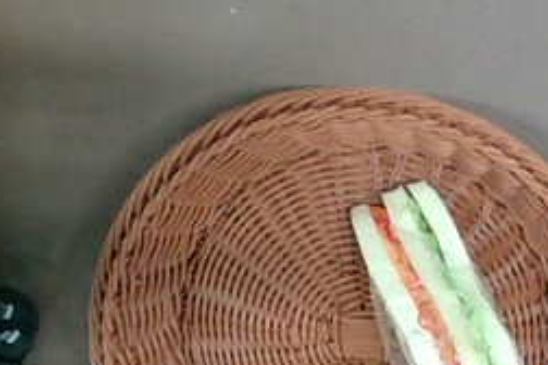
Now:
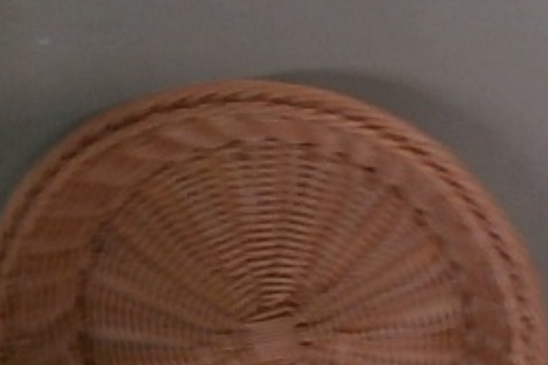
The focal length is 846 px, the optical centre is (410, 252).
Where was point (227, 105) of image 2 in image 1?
[402, 115]
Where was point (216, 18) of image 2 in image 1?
[399, 32]
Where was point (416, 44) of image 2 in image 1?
out of view
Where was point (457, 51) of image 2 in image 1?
out of view
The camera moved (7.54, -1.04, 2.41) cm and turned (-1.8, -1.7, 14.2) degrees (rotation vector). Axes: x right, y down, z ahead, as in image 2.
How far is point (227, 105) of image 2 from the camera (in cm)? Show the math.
In image 1: (402, 115)
Lens distortion: small
Without the rotation = (402, 115) rotated by (1.8, 1.7, -14.2) degrees = (390, 91)
Parallax in x = 390 - 227 = 163 px
Pixels from centre = 390 - 410 = -20 px
Depth = (focal length * move right - pixels from centre * move ahead) / parallax = (846 * 7.54 - (-20) * 2.41) / 163 = (6378.84 - (-48.2)) / 163 = 6427.04 / 163 = 39.4 cm
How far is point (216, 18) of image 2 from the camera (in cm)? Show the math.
In image 1: (399, 32)
Lens distortion: small
Without the rotation = (399, 32) rotated by (1.8, 1.7, -14.2) degrees = (367, 10)
Parallax in x = 367 - 216 = 151 px
Pixels from centre = 367 - 410 = -43 px
Depth = (focal length * move right - pixels from centre * move ahead) / parallax = (846 * 7.54 - (-43) * 2.41) / 151 = (6378.84 - (-103.63)) / 151 = 6482.47 / 151 = 42.9 cm
